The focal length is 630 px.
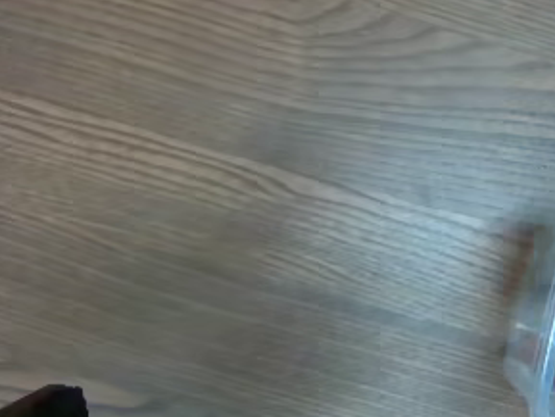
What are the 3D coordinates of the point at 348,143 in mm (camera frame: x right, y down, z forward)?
(48, -43, 410)

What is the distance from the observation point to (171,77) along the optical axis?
42.2 centimetres

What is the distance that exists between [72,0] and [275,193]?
182mm

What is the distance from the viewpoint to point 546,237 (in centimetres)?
39.6

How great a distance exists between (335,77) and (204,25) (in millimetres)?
92

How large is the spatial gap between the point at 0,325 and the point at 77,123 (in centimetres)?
13.4

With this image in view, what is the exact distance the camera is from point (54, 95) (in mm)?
427

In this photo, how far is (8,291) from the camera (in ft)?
1.382

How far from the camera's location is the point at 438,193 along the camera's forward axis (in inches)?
15.89

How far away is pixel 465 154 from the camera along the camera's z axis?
40.4 cm

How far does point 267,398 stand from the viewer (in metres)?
0.404

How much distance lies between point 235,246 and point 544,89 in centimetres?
23.3

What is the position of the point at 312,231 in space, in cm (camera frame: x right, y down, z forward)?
(2.4, 1.5, 40.8)

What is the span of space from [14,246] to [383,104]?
0.251m

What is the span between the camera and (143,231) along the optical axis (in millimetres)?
417

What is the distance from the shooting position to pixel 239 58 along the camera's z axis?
41.9 cm

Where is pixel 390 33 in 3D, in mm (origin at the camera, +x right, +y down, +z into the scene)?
(77, -118, 413)

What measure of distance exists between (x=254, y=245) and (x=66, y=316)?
124mm
